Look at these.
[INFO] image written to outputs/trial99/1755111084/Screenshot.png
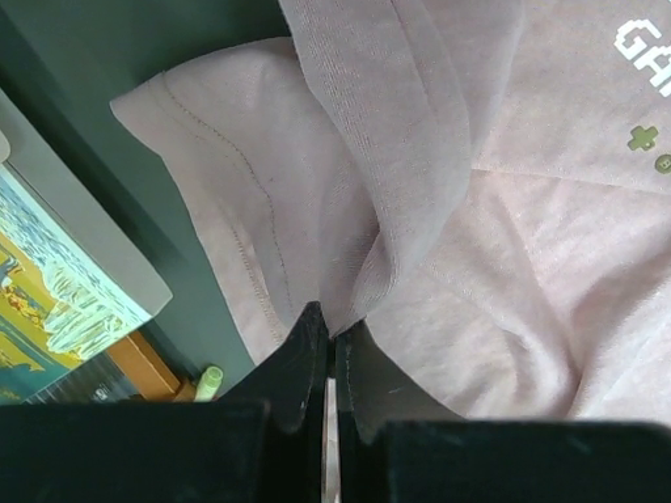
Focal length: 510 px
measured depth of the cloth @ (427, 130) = 12.6 centimeters
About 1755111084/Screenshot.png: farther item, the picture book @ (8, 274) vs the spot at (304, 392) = the picture book @ (8, 274)
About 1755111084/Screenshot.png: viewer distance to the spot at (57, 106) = 24.1 centimeters
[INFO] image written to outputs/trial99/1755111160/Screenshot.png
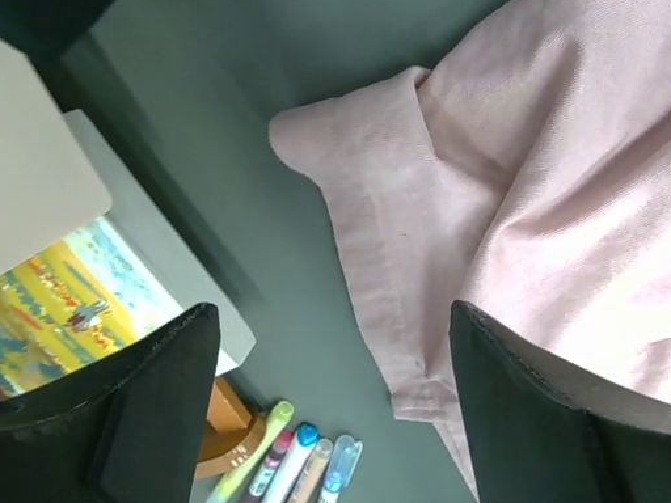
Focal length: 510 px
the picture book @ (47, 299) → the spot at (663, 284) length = 26.1 centimeters
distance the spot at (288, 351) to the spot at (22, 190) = 15.0 centimeters
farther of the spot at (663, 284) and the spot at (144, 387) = the spot at (663, 284)
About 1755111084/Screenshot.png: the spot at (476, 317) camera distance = 25.6 centimeters
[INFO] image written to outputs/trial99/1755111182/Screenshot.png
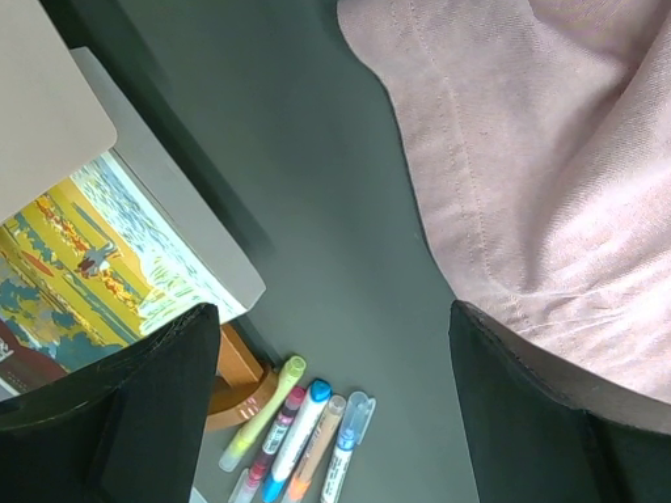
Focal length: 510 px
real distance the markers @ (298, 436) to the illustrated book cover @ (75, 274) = 16.2 centimeters
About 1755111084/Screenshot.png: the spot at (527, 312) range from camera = 23.7 centimeters
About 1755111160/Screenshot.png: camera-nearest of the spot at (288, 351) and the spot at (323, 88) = the spot at (323, 88)
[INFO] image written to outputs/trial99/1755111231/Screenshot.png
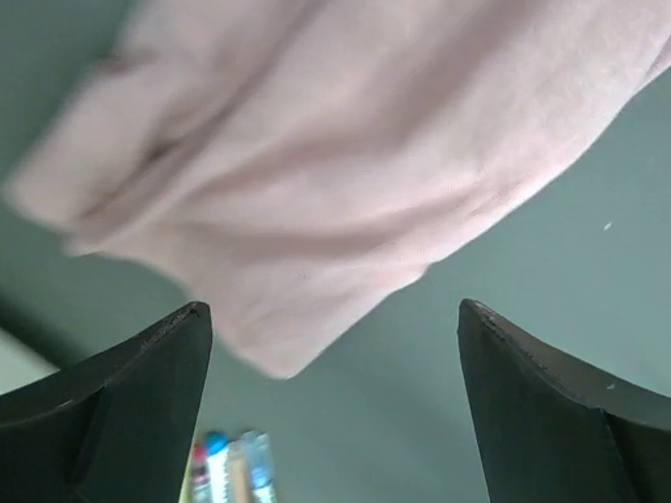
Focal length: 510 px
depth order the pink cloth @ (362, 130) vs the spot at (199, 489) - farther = the spot at (199, 489)
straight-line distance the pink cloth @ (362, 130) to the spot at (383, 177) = 2.1 centimeters
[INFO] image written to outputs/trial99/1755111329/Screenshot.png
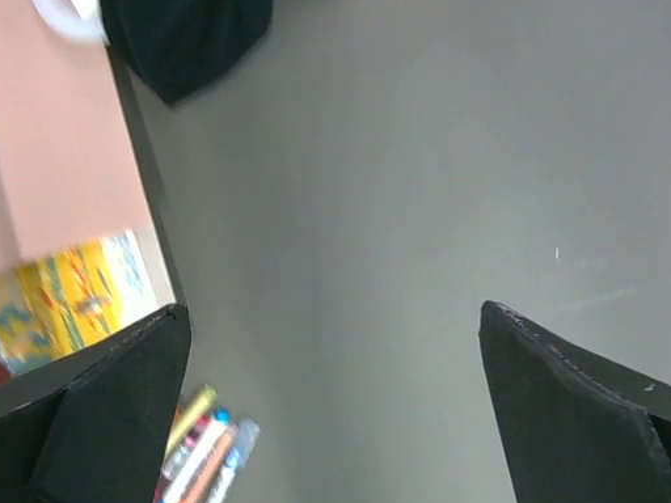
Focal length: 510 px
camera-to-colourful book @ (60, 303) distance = 38.0 centimeters
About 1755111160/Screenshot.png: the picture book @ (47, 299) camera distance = 23.3 centimeters
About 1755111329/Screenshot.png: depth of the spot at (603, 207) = 38.6 centimeters
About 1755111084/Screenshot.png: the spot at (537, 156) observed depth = 21.2 centimeters
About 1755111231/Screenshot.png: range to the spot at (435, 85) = 18.5 centimeters
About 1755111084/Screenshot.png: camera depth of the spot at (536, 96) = 20.3 centimeters
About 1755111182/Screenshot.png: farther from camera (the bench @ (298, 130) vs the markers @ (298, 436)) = the markers
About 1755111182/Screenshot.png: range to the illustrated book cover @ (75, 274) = 24.0 centimeters
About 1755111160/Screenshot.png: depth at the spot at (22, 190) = 19.9 centimeters
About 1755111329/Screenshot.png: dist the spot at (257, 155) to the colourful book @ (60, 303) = 18.7 centimeters
